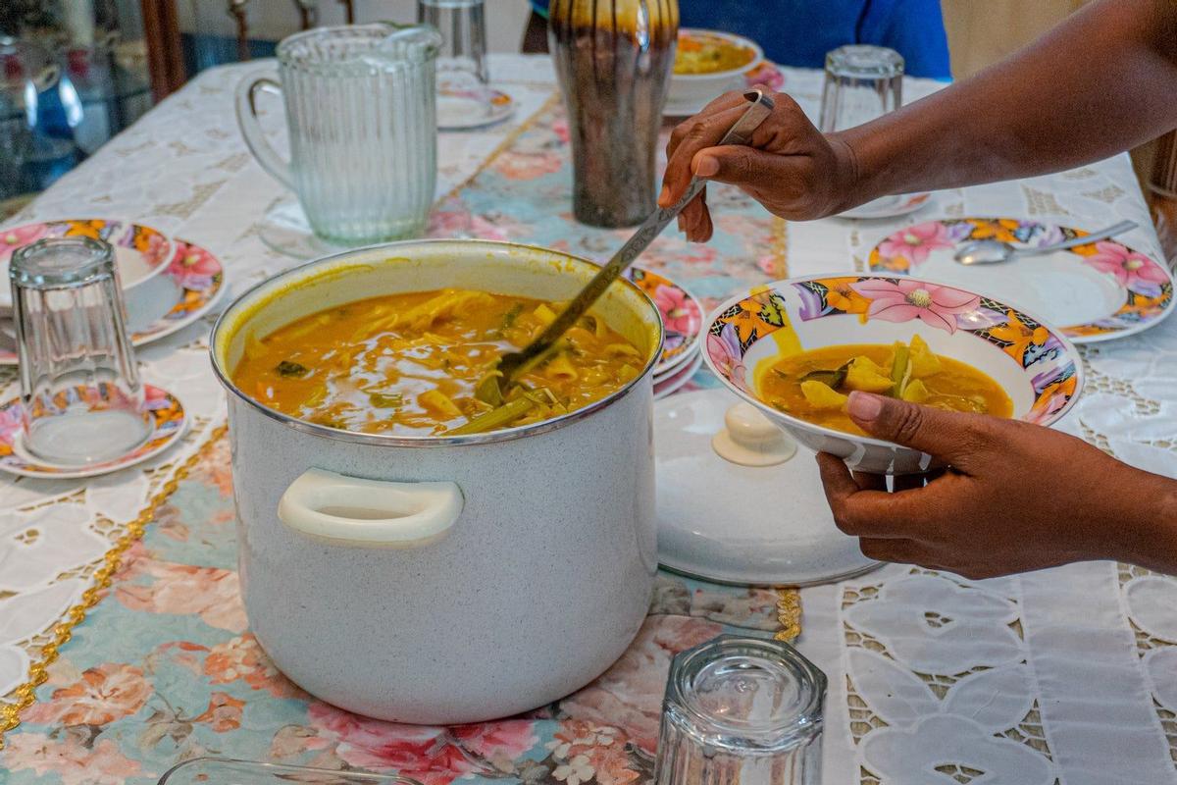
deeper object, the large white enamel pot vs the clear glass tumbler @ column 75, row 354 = The clear glass tumbler.
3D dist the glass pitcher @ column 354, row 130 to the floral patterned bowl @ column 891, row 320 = 1.8ft.
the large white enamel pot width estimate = 0.8ft.
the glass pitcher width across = 0.6ft.
